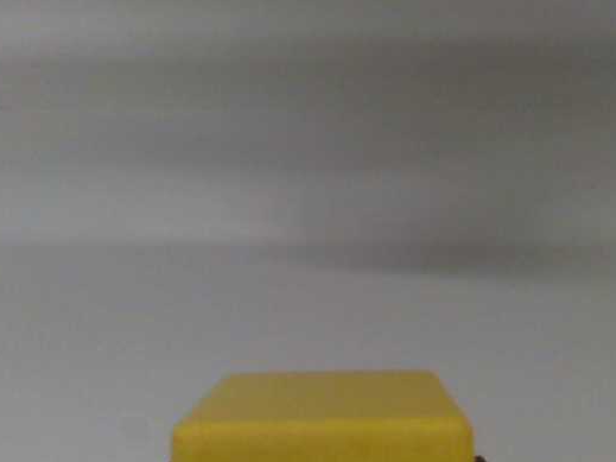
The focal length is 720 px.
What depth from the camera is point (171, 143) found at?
0.252 metres

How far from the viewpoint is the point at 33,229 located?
256 mm

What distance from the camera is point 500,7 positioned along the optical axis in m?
0.244

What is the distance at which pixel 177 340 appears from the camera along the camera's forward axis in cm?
25.5

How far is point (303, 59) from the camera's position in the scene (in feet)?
0.815

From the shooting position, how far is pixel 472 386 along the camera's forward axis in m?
0.248

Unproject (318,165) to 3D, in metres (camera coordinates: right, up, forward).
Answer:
(0.004, 0.022, 0.249)

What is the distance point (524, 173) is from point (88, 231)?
15.1 cm

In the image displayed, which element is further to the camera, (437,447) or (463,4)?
(463,4)

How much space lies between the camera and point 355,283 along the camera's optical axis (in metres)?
0.250

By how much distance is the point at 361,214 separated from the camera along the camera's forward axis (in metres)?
0.249

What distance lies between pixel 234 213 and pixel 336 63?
62 millimetres

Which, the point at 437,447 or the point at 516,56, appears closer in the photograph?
the point at 437,447

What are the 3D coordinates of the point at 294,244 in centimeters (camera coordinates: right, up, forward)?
(-0.5, -0.5, 25.1)

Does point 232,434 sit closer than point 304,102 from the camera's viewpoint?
Yes

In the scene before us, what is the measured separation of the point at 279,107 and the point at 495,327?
4.16 inches

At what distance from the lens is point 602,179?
0.243m

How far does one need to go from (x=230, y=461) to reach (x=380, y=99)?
16.9cm

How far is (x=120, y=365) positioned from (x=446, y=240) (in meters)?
0.122

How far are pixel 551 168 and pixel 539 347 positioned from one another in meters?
0.061

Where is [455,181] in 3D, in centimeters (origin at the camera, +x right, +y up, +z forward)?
(5.0, 1.7, 24.6)
